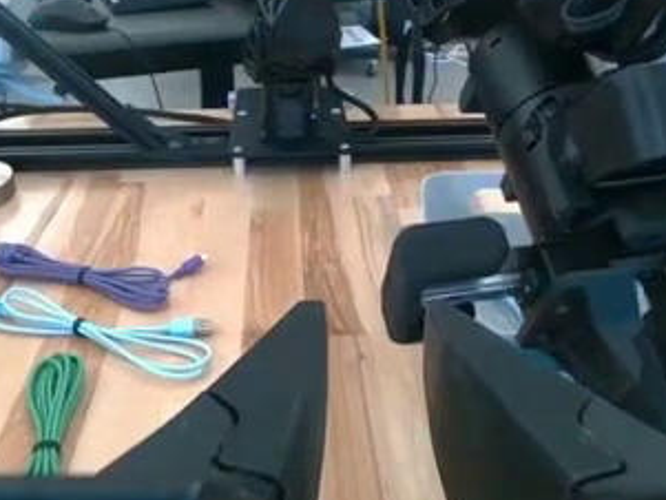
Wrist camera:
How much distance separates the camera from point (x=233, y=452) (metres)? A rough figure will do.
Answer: 0.06 m
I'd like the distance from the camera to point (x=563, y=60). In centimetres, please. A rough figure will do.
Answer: 29 cm
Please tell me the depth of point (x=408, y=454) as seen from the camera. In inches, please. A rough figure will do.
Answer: 16 in
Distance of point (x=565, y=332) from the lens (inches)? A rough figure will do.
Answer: 10 in
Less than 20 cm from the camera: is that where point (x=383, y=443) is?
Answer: nope
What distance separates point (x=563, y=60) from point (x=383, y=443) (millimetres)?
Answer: 225 mm
